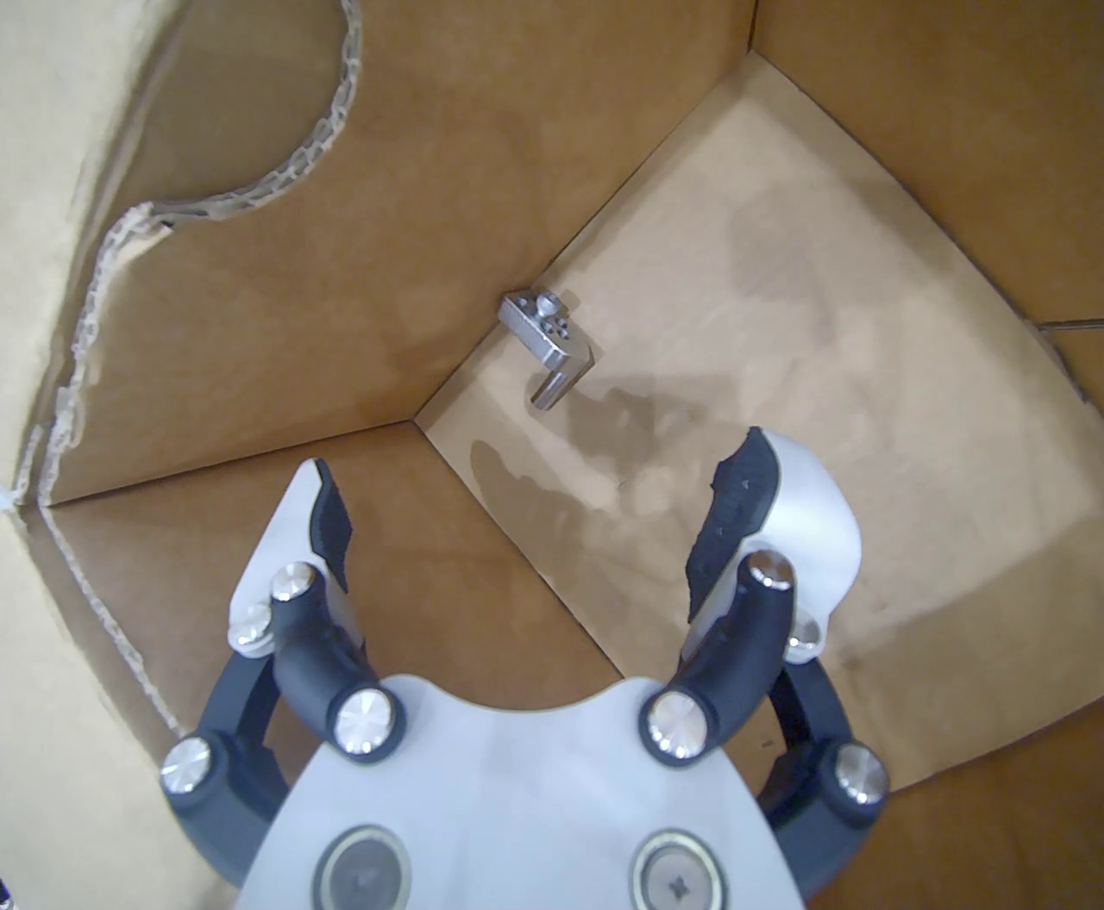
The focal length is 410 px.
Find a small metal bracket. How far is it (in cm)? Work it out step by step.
Pixel: (535, 317)
Edge pixels: (527, 290), (567, 391)
Apparent size = √((567 − 527)² + (391 − 290)²) = 109 px
Physical size ≈ 4.7 cm
Depth = focal length × physical size / apparent size = 410 × 4.7 / 109 = 17.7 cm
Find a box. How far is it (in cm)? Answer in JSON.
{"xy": [742, 264], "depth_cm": 15.8}
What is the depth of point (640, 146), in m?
0.152
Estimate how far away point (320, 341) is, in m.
0.120
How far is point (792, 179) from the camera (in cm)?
14.7
